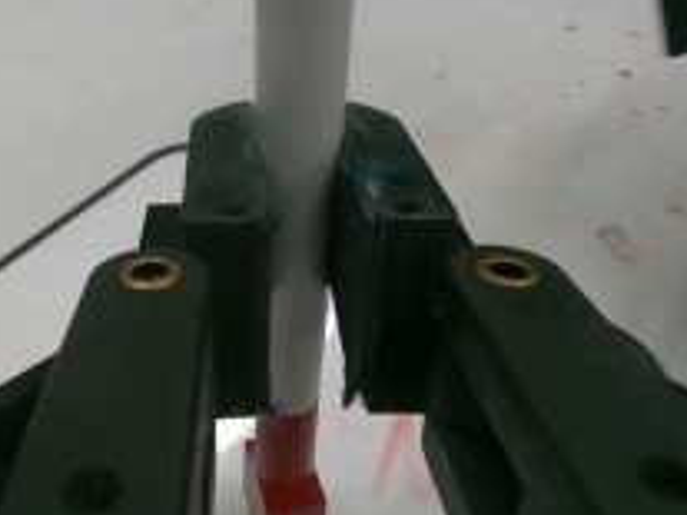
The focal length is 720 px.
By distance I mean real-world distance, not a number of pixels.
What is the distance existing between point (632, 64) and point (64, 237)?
0.233 meters

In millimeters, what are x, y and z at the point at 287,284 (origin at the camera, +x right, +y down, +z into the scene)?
(-8, 4, 100)

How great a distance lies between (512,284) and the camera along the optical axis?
76mm

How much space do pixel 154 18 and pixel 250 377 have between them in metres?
0.262

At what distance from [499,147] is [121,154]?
0.423ft

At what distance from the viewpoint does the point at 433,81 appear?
28.2 cm

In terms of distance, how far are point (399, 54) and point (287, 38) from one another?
0.728 ft

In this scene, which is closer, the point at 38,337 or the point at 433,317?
the point at 433,317

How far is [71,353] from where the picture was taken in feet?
0.200

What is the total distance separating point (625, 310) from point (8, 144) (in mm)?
198

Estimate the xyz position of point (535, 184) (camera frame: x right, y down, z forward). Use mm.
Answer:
(61, -24, 240)

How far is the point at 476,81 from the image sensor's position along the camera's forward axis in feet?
0.933

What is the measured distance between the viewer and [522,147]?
0.255 m

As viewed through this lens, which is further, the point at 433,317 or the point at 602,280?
the point at 602,280

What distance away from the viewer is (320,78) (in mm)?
86

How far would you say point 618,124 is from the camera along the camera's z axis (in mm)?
270

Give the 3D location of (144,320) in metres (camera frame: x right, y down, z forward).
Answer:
(-0.019, 0.006, 0.066)

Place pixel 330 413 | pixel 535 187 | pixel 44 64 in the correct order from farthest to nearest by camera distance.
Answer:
1. pixel 44 64
2. pixel 535 187
3. pixel 330 413

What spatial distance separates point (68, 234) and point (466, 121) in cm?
14.5

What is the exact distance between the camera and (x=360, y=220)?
8.6 cm

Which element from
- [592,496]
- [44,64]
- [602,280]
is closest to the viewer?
[592,496]

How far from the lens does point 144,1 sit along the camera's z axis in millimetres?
315

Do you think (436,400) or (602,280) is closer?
(436,400)
